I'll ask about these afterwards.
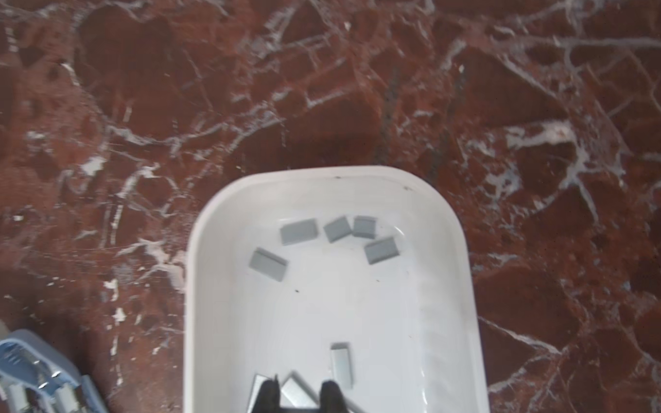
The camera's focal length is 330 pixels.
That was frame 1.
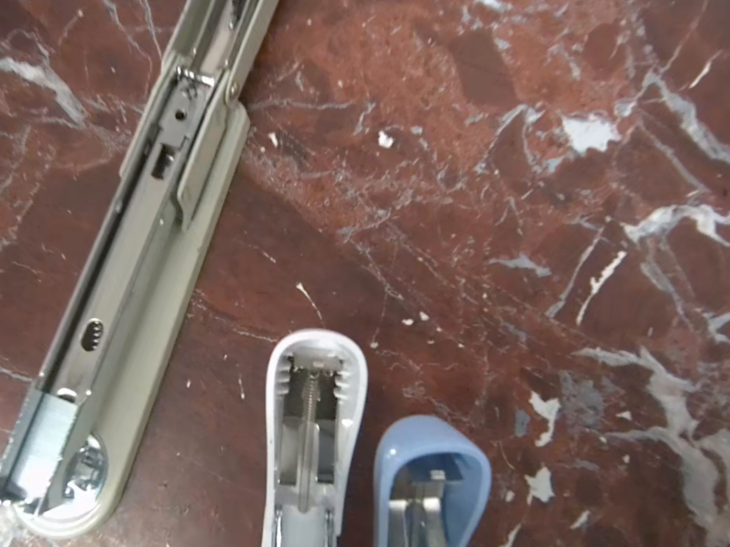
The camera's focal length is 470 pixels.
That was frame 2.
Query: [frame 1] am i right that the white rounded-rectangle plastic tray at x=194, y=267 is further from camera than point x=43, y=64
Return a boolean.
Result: false
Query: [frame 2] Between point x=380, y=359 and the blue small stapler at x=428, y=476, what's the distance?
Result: 5.5 cm
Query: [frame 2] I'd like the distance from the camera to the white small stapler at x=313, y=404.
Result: 13.4 cm
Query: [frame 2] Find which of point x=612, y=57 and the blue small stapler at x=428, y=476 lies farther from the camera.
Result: point x=612, y=57
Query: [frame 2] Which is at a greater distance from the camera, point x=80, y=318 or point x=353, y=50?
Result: point x=353, y=50
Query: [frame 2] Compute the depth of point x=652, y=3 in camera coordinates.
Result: 22.7 cm
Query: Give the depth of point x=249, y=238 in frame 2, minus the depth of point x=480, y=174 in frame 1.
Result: -10.2 cm
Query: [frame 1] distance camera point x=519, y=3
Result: 29.7 cm
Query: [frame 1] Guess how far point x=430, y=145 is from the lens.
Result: 27.5 cm
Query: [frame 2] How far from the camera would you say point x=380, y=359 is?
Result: 16.9 cm
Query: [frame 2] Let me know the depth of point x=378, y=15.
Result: 20.2 cm
